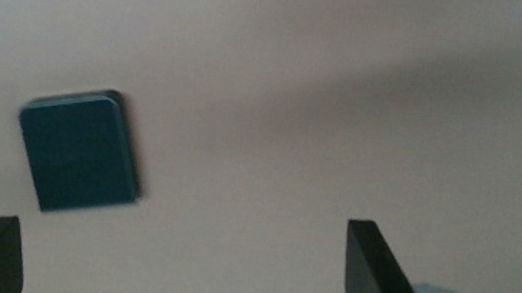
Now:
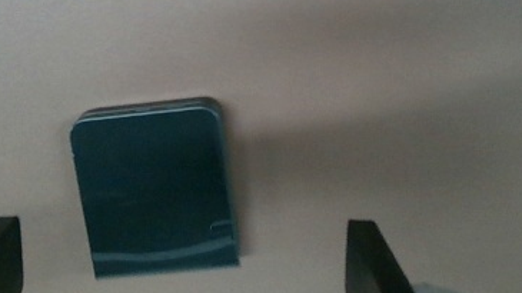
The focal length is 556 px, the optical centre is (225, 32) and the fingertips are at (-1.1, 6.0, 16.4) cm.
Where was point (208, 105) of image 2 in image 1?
[111, 96]
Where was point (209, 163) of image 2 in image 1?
[112, 136]
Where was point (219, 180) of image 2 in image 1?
[118, 150]
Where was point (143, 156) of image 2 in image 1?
[69, 132]
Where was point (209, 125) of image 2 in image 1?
[110, 111]
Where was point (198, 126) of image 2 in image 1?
[103, 112]
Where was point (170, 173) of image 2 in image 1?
[87, 143]
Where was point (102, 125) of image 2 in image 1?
[40, 111]
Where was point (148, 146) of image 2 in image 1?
[71, 125]
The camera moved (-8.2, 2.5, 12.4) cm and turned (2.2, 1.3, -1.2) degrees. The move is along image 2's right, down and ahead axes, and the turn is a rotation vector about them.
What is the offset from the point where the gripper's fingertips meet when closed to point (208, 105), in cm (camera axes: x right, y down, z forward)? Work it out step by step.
In image 1: (111, 96)
Lens distortion: small
Corrected for the turn = (111, 96) rotated by (-2.2, -1.3, 1.2) degrees = (96, 116)
Parallax in x = 96 - 208 = -112 px
Pixels from centre = 96 - 225 = -129 px
Depth = (focal length × move right - pixels from centre × move ahead) / parallax = (556 × (-8.2) - (-129) × 12.4) / (-112) = (-4559.2 - (-1599.6)) / (-112) = -2959.6 / (-112) = 26.4 cm
Right of the camera = (x - centre x) × depth / focal length = (208 - 225) × 26.4 / 556 = -0.8 cm
Down from the camera = (y - centre y) × depth / focal length = (105 - 32) × 26.4 / 556 = 3.5 cm
From the fingertips = (right, down, depth) - fingertips = (-0.8, 3.5, 26.4) - (-1.1, 6.0, 16.4) = (0.3, -2.5, 10.0) cm
Is that point where the fingertips would close? no
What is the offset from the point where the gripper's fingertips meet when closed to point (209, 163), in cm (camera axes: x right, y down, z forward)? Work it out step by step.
In image 1: (112, 136)
Lens distortion: small
Corrected for the turn = (112, 136) rotated by (-2.2, -1.3, 1.2) degrees = (95, 156)
Parallax in x = 95 - 209 = -114 px
Pixels from centre = 95 - 225 = -130 px
Depth = (focal length × move right - pixels from centre × move ahead) / parallax = (556 × (-8.2) - (-130) × 12.4) / (-114) = (-4559.2 - (-1612)) / (-114) = -2947.2 / (-114) = 25.9 cm
Right of the camera = (x - centre x) × depth / focal length = (209 - 225) × 25.9 / 556 = -0.7 cm
Down from the camera = (y - centre y) × depth / focal length = (163 - 32) × 25.9 / 556 = 6.1 cm
From the fingertips = (right, down, depth) - fingertips = (-0.7, 6.1, 25.9) - (-1.1, 6.0, 16.4) = (0.4, 0.1, 9.5) cm
Is that point where the fingertips would close? no
